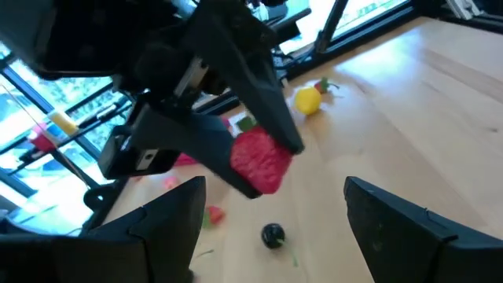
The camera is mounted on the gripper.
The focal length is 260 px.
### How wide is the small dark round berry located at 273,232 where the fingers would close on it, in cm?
about 2.3 centimeters

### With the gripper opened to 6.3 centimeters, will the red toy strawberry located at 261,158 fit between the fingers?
yes

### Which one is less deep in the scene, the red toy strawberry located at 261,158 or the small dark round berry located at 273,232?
the red toy strawberry

